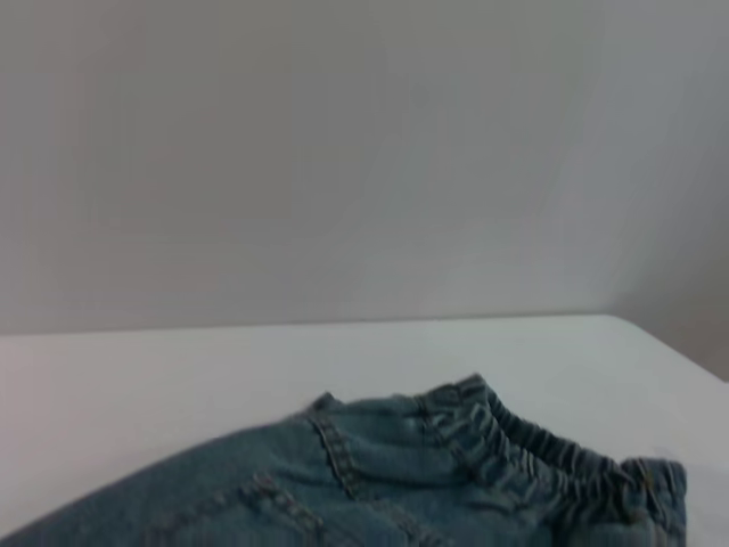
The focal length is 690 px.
> what is distance of the surface at (x=557, y=476) to the camera
[millimeters] Don't use digits.
Three hundred ninety-six millimetres.
> Quick one: the surface at (x=48, y=320) or the surface at (x=550, y=262), which is farther out from the camera?
The surface at (x=550, y=262).
> Which has more distance from the camera: the surface at (x=420, y=430) or the surface at (x=357, y=365)?
The surface at (x=357, y=365).
> Say the depth of the surface at (x=473, y=408). [millimeters] Don't use digits.
Four hundred thirty-two millimetres.
> Estimate the distance that separates the surface at (x=420, y=430) and the surface at (x=473, y=408). [millimeters] Don't use digits.
Forty-two millimetres.
> How far away from the viewer does the surface at (x=474, y=460) sit? [millimeters] Don't use digits.
Three hundred ninety-eight millimetres.
